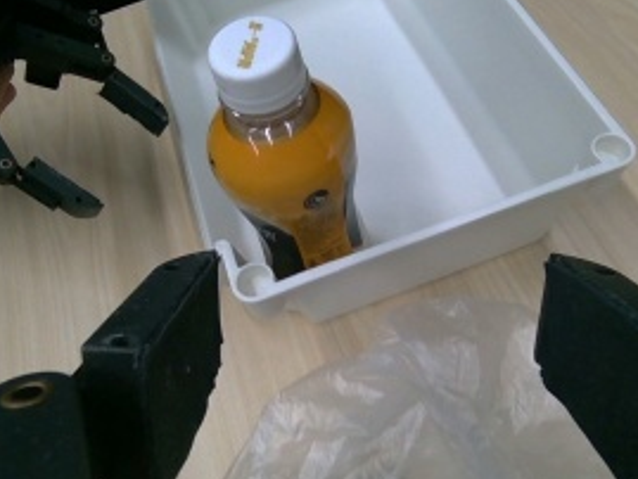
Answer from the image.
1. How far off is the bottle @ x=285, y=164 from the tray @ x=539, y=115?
17.8 centimetres
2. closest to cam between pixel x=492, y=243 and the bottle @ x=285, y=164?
The bottle @ x=285, y=164
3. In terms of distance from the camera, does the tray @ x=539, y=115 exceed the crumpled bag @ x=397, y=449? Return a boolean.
True
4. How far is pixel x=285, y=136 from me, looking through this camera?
18.3 centimetres
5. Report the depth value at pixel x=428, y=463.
20.0 centimetres
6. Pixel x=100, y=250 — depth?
34.3 centimetres
